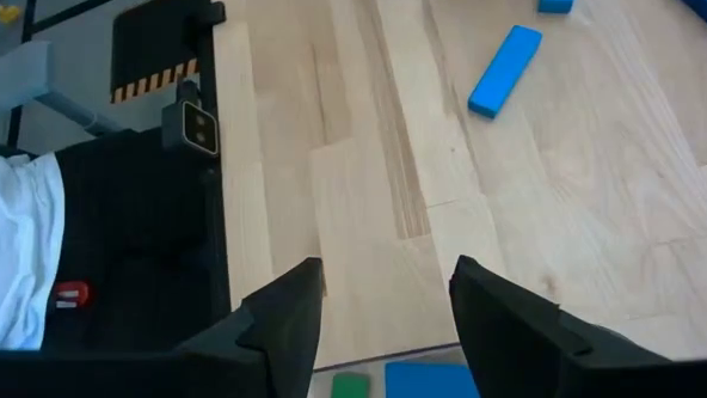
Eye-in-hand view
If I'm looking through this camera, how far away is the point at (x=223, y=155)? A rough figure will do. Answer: Looks like 39 cm.
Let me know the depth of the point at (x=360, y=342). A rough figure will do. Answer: I'd say 30 cm.
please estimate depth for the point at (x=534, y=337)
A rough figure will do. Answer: That's 6 cm.
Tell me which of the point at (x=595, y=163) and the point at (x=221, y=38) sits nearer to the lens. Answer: The point at (x=595, y=163) is in front.
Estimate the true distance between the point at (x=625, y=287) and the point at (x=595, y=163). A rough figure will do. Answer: Straight line: 9 cm.
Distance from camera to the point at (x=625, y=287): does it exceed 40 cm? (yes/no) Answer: no
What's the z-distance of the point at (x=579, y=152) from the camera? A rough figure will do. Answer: It's about 29 cm away.
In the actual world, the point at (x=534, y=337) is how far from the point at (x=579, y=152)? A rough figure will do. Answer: I'd say 27 cm.
